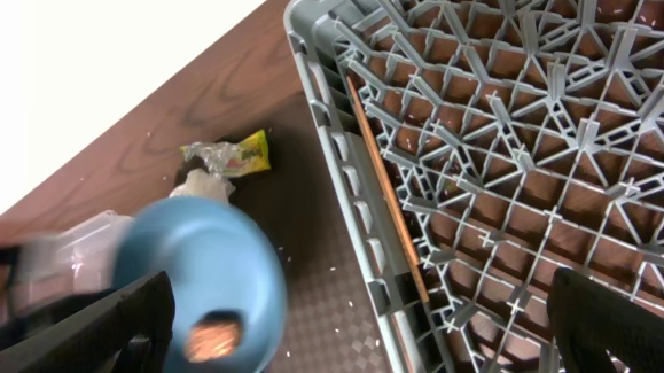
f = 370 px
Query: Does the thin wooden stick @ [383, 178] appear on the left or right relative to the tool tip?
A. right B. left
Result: A
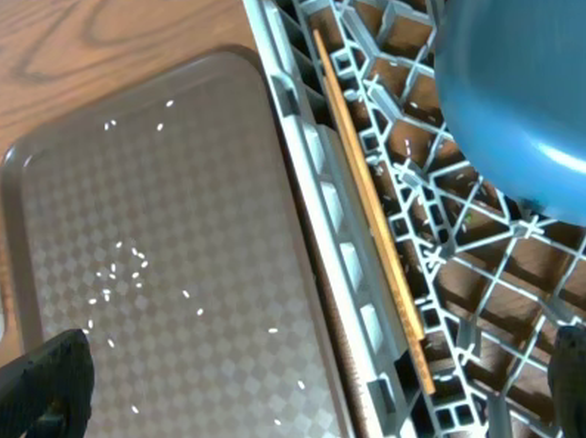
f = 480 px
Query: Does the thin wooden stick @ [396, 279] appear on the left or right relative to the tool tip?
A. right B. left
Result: A
